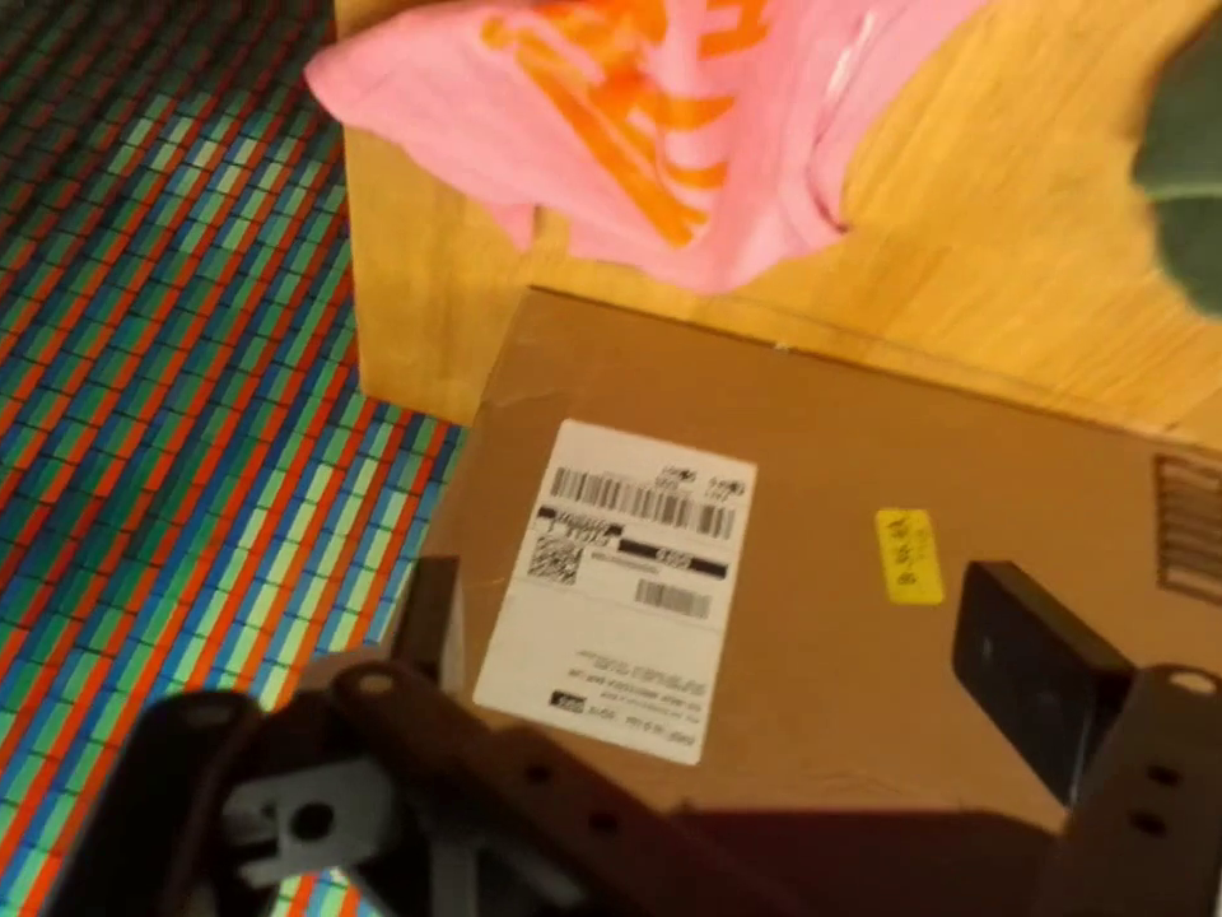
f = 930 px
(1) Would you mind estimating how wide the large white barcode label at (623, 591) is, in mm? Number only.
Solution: 99
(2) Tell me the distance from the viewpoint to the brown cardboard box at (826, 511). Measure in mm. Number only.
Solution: 454
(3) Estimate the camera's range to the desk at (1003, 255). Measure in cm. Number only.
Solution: 42.8
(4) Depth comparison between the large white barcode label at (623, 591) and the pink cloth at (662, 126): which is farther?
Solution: large white barcode label
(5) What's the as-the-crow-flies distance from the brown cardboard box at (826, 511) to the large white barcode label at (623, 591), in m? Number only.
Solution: 0.111
